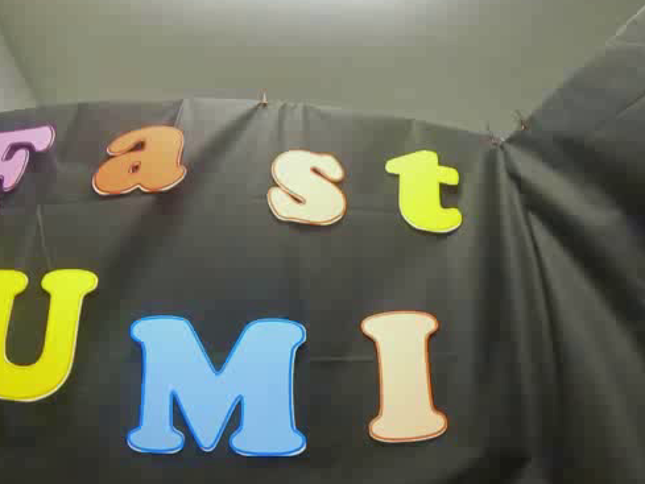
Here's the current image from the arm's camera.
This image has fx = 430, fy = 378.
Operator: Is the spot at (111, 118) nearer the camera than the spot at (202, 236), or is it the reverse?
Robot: spot at (202, 236)
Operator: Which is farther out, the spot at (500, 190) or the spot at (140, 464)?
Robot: spot at (500, 190)
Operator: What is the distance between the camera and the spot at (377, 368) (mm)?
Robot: 803
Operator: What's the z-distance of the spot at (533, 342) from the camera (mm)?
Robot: 812
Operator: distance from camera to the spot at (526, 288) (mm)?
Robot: 887
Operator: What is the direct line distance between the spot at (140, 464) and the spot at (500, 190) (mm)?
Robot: 1121
